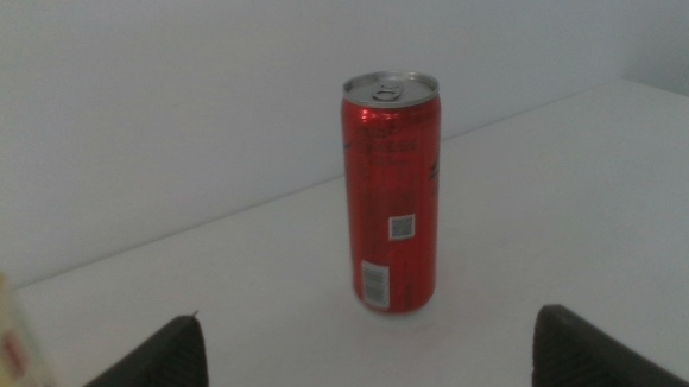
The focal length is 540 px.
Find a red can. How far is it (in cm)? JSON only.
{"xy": [391, 102], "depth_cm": 27.8}
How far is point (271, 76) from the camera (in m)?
0.452
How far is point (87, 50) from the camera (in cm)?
37.5
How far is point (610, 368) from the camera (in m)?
0.088
